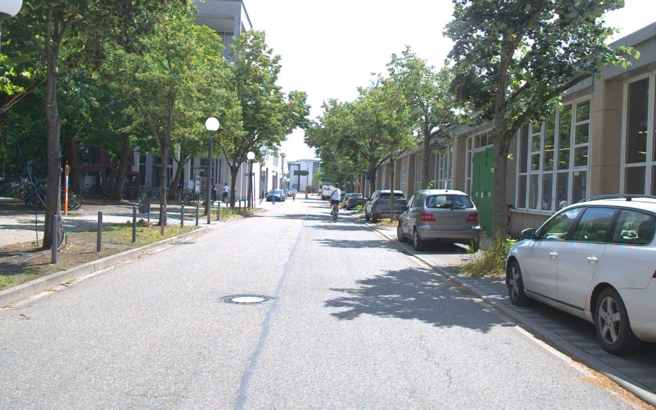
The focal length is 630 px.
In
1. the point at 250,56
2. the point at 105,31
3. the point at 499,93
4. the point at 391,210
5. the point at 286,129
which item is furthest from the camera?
the point at 286,129

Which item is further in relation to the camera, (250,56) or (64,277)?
(250,56)

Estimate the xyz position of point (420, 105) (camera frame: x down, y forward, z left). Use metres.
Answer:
(-3.42, 22.72, -3.34)

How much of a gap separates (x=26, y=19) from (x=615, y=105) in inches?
490

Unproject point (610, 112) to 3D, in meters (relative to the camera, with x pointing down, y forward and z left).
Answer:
(-2.06, 14.57, -6.60)

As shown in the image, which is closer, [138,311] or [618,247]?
[618,247]

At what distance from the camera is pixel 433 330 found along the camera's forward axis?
7.02 metres

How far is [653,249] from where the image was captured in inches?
223

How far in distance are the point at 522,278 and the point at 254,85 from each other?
97.0 feet

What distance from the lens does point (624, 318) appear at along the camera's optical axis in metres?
5.87

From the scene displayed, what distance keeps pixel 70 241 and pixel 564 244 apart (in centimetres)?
1132

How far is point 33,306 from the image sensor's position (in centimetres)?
795

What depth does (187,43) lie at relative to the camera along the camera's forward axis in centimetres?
2006

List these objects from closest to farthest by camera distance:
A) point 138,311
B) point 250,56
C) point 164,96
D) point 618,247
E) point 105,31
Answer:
1. point 618,247
2. point 138,311
3. point 105,31
4. point 164,96
5. point 250,56

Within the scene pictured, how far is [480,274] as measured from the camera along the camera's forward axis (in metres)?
11.6

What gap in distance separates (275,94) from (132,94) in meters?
21.2

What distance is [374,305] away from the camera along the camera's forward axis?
8.52 m

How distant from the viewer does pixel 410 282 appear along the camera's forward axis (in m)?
10.9

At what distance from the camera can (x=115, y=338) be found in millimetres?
6358

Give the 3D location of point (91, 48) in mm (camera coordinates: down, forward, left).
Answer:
(-3320, 14104, 5232)

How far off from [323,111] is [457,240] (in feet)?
70.7

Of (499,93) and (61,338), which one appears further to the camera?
(499,93)

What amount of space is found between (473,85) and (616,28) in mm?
3361
